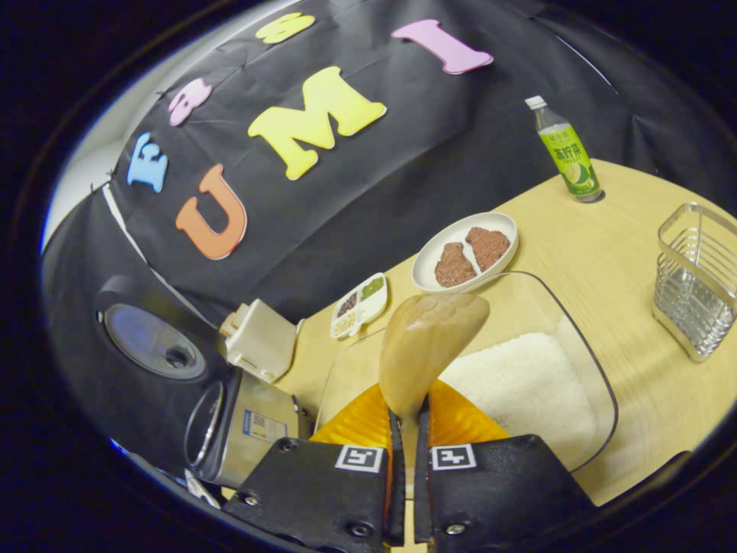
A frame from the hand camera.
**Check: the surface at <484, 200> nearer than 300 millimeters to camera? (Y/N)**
N

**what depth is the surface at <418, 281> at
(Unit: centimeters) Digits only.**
42.3

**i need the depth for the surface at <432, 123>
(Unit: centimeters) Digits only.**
49.5

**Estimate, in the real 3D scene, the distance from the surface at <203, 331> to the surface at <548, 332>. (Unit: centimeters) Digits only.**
42.5

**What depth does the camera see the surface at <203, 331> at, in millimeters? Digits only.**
276

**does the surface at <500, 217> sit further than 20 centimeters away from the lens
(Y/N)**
Y

